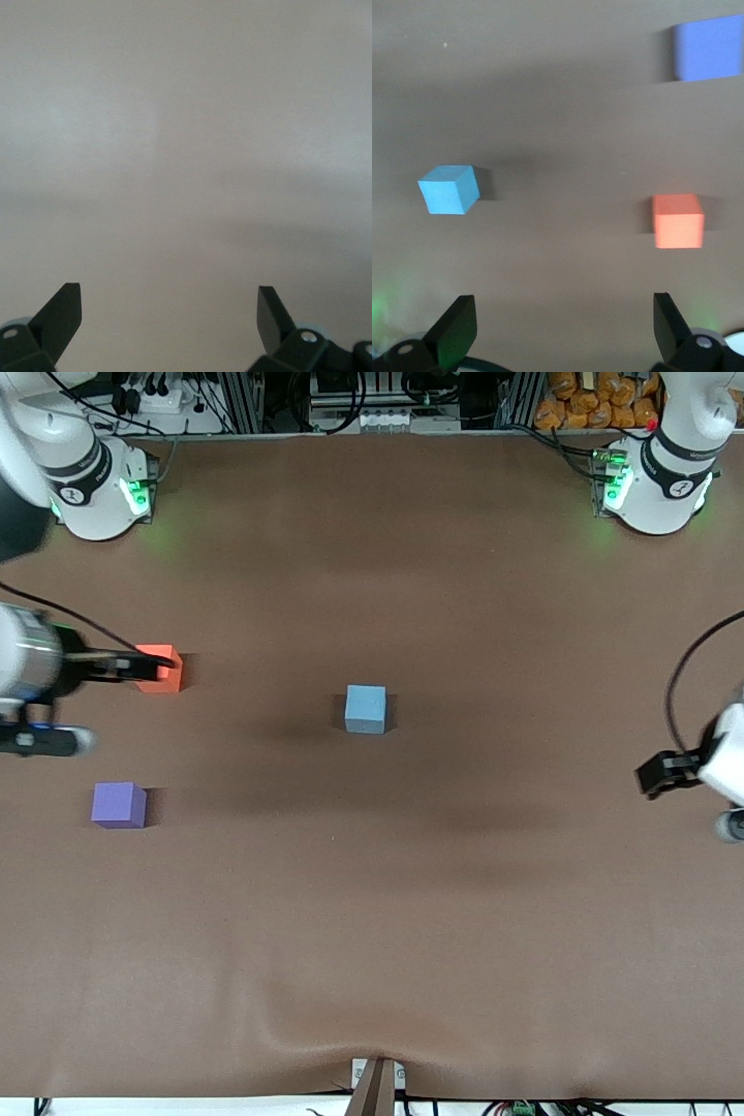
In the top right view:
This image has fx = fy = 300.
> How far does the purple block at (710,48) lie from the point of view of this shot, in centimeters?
Measured from the camera, the purple block at (710,48) is 32.4 cm away.
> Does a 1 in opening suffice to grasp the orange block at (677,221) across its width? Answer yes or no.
no
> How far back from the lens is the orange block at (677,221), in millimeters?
From the viewpoint of this photo, the orange block at (677,221) is 437 mm away.
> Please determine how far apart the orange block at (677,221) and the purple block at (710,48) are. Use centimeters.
Taking depth into account, the orange block at (677,221) and the purple block at (710,48) are 22.9 cm apart.
